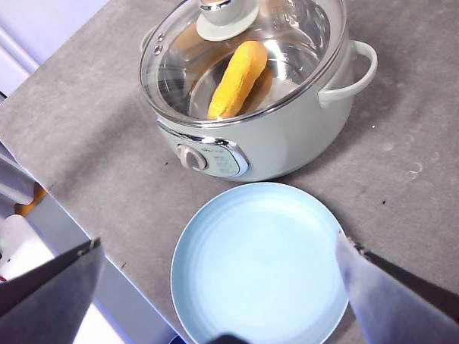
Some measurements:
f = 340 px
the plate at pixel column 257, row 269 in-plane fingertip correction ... 41mm right, then 162mm down
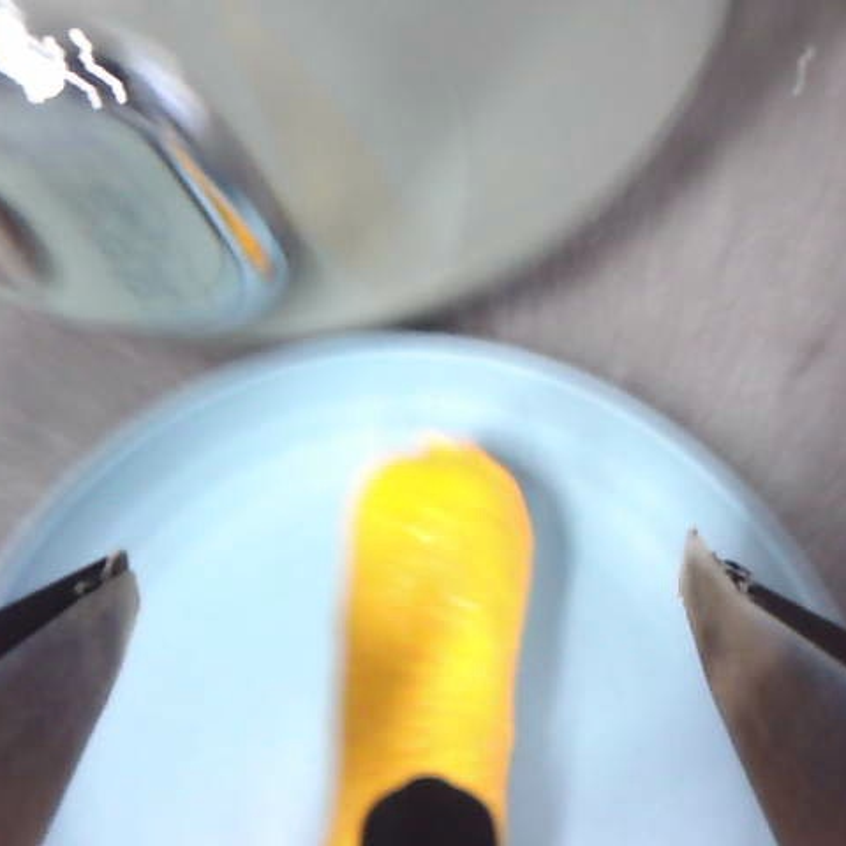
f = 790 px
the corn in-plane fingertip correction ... 4mm right, then 27mm down
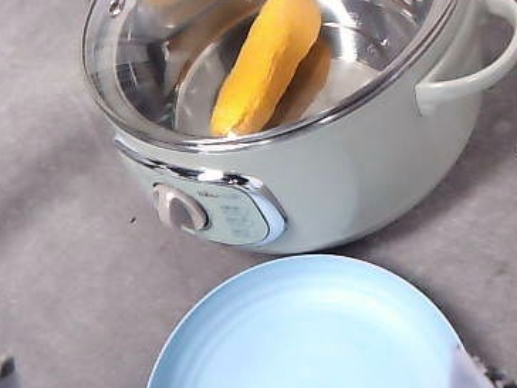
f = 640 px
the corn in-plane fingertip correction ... 19mm right, then 36mm up
